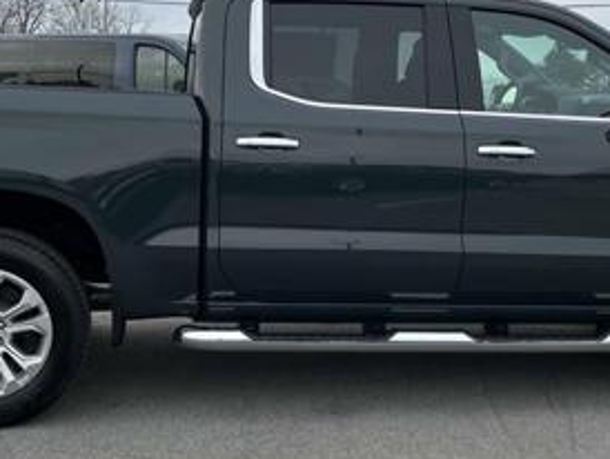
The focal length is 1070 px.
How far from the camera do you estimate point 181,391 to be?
5.31 metres

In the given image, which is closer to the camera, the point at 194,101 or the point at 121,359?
the point at 194,101

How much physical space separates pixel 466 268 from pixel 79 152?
5.83 ft

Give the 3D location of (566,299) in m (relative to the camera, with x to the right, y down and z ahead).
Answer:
(1.20, 0.32, 4.91)

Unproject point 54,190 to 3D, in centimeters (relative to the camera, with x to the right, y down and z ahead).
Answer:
(-107, -17, 457)

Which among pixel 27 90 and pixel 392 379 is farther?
pixel 392 379

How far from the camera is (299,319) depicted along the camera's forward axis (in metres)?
4.84

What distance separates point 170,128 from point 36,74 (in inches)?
338

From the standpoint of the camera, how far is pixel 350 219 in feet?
15.4

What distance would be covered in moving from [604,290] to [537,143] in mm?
750

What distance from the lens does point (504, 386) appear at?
5.41 m

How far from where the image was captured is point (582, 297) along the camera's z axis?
4.91 m

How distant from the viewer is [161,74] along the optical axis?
40.3 feet

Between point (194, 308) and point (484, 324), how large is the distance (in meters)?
1.34

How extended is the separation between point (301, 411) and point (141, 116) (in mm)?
1542

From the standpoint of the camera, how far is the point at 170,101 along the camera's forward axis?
4674 mm

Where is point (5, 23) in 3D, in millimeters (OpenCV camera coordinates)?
(-18055, -12424, 63853)

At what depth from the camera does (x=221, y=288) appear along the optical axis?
474cm

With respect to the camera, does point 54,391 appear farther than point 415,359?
No

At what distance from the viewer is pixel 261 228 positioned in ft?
15.4

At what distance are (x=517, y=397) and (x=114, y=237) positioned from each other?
6.88ft
